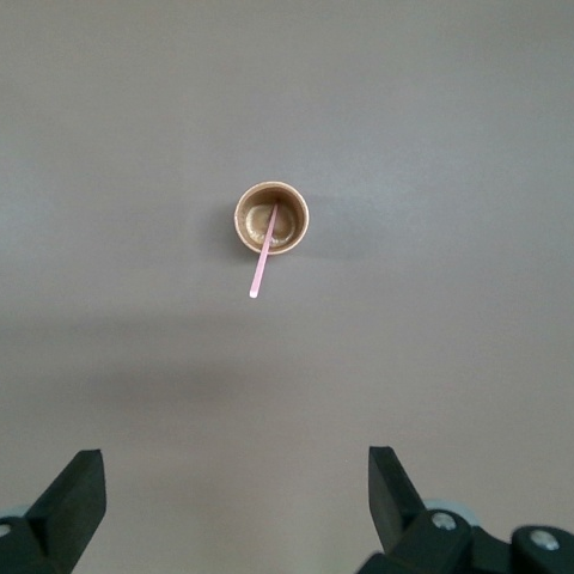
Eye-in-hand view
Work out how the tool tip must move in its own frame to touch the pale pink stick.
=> right 0.7 in, up 2.9 in and forward 17.0 in
